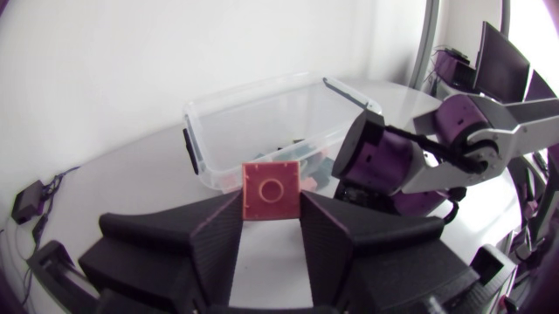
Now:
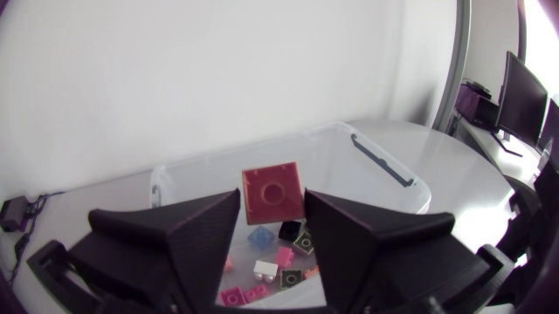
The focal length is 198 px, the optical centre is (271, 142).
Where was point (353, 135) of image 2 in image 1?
[324, 78]
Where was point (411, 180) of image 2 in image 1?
[367, 103]
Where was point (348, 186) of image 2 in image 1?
[325, 118]
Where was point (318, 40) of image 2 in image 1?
[297, 13]
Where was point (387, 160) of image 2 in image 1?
[351, 93]
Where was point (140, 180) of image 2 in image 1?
[154, 141]
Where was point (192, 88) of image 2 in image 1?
[196, 58]
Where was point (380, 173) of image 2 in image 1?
[346, 103]
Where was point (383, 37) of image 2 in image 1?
[357, 7]
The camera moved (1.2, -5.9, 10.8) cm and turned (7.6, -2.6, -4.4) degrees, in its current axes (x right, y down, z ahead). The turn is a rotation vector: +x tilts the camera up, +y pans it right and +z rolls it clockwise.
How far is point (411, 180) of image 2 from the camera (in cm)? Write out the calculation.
Match in image 1: (367, 103)
Lens distortion: too large to triangulate
Depth ≈ 19.2 cm
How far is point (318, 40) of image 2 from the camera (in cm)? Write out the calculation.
Match in image 1: (297, 13)
Lens distortion: too large to triangulate
Depth ≈ 48.3 cm
